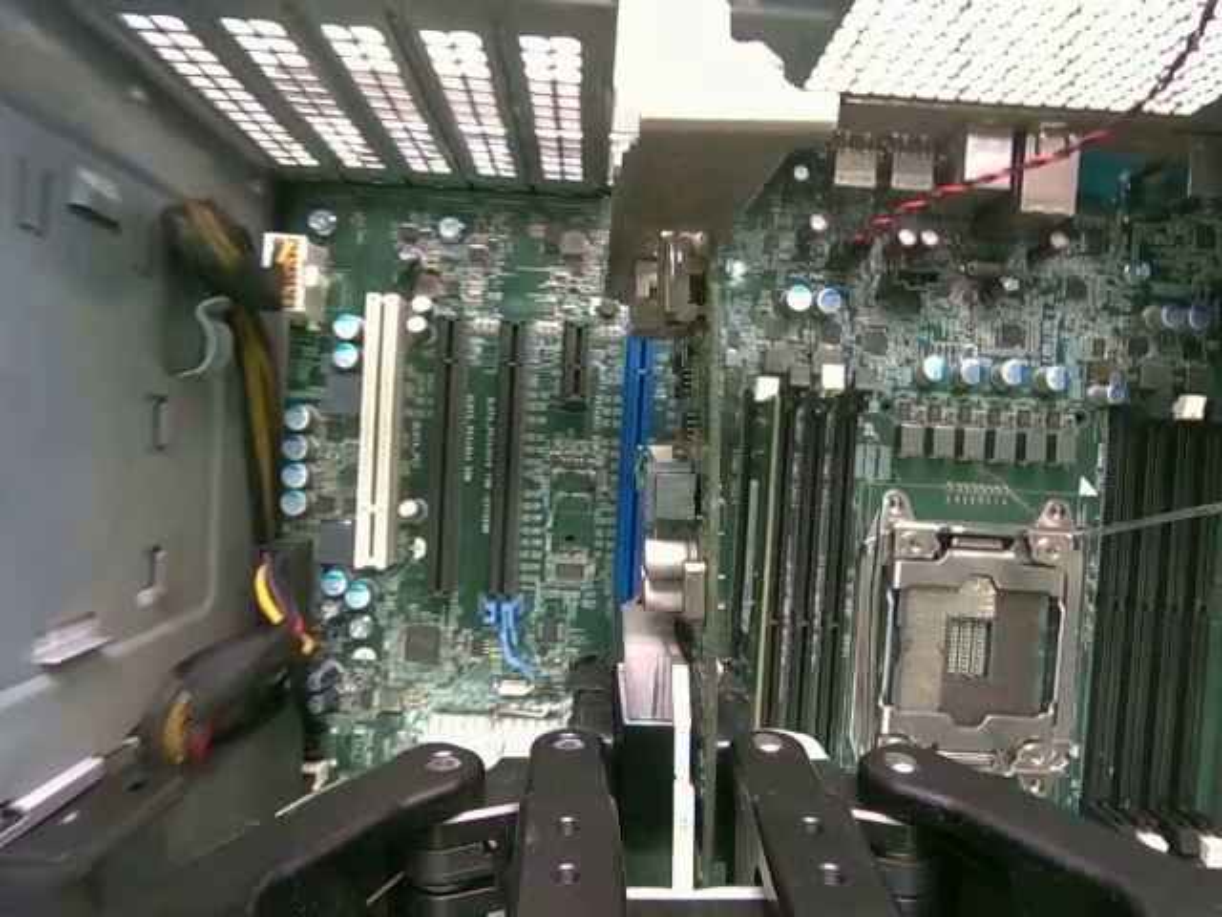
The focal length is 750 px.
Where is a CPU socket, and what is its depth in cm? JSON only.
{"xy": [969, 610], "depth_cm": 24.9}
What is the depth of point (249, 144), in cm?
21.3
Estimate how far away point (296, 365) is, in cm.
24.3
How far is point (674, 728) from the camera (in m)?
0.117
